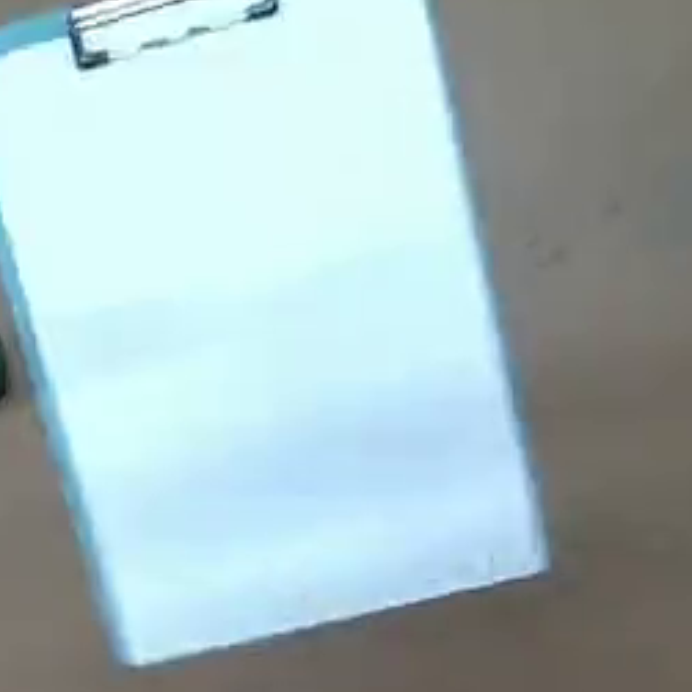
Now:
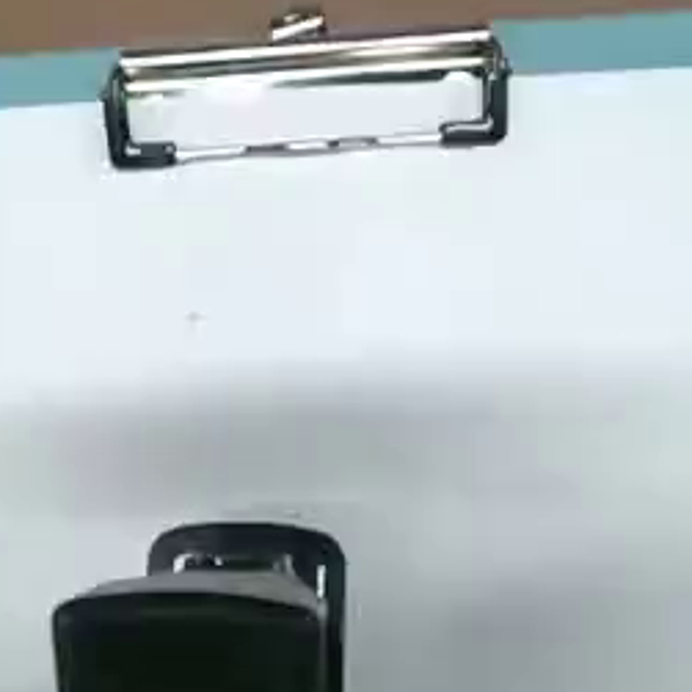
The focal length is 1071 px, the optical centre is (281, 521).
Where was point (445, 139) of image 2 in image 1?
[249, 16]
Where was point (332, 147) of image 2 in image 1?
[189, 34]
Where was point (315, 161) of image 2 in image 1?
[182, 45]
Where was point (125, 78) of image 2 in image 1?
[75, 21]
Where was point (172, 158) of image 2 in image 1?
[107, 59]
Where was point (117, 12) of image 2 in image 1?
out of view
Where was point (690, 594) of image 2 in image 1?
[438, 246]
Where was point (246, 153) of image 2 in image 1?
[144, 48]
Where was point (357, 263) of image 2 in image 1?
[216, 95]
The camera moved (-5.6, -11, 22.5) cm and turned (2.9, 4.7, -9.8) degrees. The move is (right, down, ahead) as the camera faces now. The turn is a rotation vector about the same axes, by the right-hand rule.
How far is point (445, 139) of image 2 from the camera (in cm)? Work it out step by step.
Match in image 1: (249, 16)
Lens distortion: small
Without the rotation = (249, 16) rotated by (-2.9, -4.7, 9.8) degrees = (243, 74)
Shift in x = 243 - 445 = -202 px
Pixels from centre = 243 - 281 = -38 px
Depth = (focal length · move right - pixels from centre · move ahead) / shift = (1071 · (-5.6) - (-38) · 22.5) / (-202) = (-5997.6 - (-855)) / (-202) = -5142.6 / (-202) = 25.5 cm
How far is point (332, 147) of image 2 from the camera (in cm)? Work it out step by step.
Match in image 1: (189, 34)
Lens distortion: small
Without the rotation = (189, 34) rotated by (-2.9, -4.7, 9.8) degrees = (182, 79)
Shift in x = 182 - 332 = -150 px
Pixels from centre = 182 - 281 = -99 px
Depth = (focal length · move right - pixels from centre · move ahead) / shift = (1071 · (-5.6) - (-99) · 22.5) / (-150) = (-5997.6 - (-2227.5)) / (-150) = -3770.1 / (-150) = 25.1 cm
